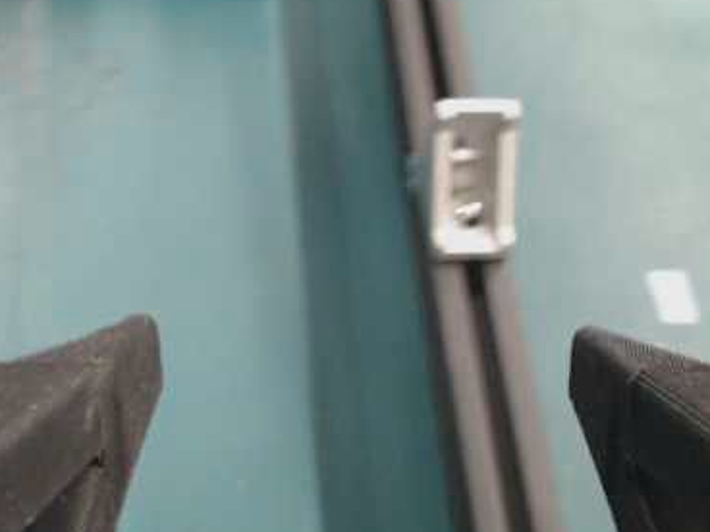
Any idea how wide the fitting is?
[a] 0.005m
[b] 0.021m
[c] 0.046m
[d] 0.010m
b

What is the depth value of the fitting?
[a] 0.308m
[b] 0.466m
a

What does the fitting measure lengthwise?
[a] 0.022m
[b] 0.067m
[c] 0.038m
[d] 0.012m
c

